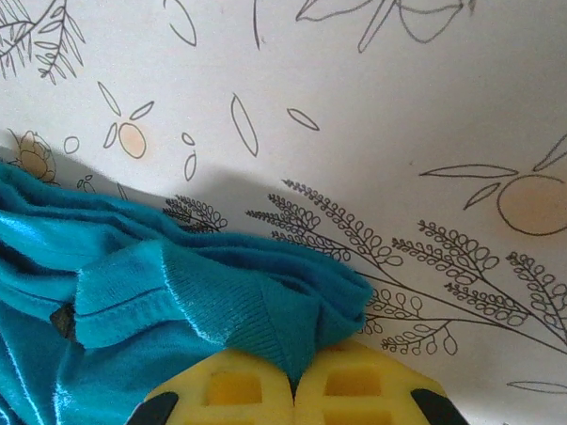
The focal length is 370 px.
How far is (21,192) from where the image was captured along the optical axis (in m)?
0.12

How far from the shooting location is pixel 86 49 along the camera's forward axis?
89mm

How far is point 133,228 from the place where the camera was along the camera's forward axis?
0.323 ft

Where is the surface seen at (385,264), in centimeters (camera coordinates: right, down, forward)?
(2.1, 1.1, 7.6)

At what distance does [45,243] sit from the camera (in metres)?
0.11

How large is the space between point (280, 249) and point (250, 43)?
44 millimetres

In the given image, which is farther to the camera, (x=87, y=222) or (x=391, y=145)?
(x=87, y=222)

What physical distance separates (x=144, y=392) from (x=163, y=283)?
36 mm

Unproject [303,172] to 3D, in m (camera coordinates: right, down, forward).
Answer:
(0.004, -0.008, 0.075)

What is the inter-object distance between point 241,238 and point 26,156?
0.08 meters

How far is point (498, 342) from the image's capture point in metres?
0.07

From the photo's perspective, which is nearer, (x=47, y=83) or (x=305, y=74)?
(x=305, y=74)

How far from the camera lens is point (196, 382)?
67 millimetres

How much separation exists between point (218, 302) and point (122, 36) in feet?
0.21

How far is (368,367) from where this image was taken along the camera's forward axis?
7.1 cm

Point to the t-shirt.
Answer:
(174, 285)

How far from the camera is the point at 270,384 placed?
2.64 inches

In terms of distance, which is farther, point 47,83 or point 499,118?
point 47,83
